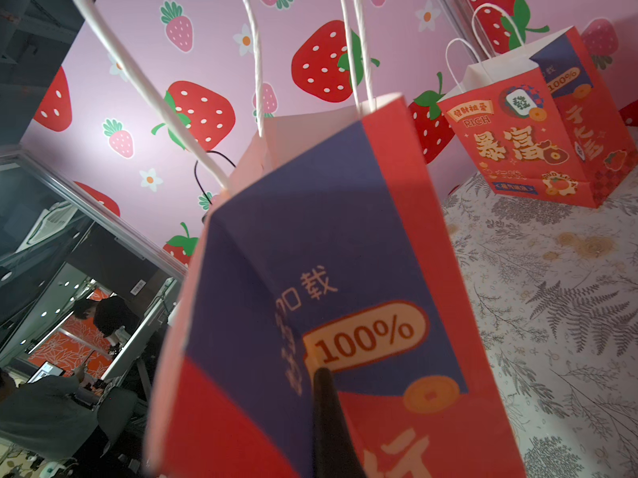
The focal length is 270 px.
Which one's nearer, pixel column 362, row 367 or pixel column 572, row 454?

It's pixel column 362, row 367.

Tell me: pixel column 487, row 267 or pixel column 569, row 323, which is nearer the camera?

The closer one is pixel column 569, row 323.

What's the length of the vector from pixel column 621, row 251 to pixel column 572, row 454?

Roughly 28.5cm.

